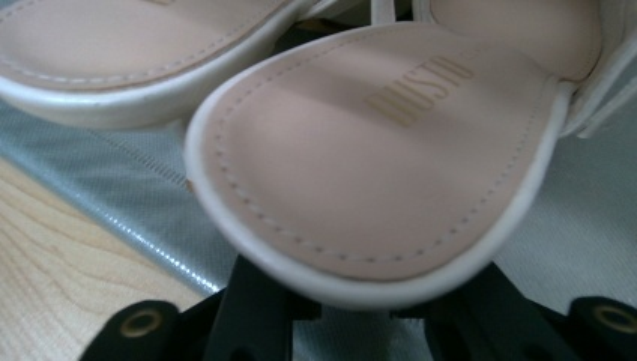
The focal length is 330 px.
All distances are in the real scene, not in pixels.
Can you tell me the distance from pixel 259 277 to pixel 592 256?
0.109 metres

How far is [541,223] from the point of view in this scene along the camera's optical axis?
110 mm

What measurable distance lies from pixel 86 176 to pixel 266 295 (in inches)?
4.09

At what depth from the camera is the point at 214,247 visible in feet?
0.360

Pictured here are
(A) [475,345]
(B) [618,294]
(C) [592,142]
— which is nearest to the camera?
(A) [475,345]

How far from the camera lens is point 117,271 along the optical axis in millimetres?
112

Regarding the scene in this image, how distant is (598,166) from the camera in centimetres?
11.9

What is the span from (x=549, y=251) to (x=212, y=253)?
0.364 feet

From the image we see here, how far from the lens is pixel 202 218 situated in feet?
0.379

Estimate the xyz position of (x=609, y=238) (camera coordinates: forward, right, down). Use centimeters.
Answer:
(10.7, 9.7, 1.9)

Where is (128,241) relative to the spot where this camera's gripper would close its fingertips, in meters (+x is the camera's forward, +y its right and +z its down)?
(0.002, -0.076, 0.013)

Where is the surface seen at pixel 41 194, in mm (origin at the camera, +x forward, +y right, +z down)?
(128, -109, 5)

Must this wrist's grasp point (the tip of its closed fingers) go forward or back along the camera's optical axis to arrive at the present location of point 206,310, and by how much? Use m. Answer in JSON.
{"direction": "back", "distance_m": 0.049}

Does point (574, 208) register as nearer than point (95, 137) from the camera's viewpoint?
Yes

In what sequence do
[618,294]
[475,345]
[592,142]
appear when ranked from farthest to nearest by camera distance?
[592,142] > [618,294] > [475,345]

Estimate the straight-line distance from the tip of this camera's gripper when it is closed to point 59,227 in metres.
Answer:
0.106

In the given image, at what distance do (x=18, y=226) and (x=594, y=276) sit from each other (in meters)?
0.200

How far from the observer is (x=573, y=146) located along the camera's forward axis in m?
0.123

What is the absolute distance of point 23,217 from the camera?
123 mm

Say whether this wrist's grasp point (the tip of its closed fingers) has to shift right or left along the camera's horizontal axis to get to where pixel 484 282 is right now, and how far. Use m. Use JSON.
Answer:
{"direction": "right", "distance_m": 0.023}

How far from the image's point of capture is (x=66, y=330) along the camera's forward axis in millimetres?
104

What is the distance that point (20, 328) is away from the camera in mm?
105

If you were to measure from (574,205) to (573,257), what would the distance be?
20mm

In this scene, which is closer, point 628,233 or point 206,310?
point 206,310

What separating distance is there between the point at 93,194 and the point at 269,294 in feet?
0.313

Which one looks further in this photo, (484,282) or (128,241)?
(128,241)

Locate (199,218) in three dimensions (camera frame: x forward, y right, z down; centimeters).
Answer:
(11.5, -4.2, 1.3)
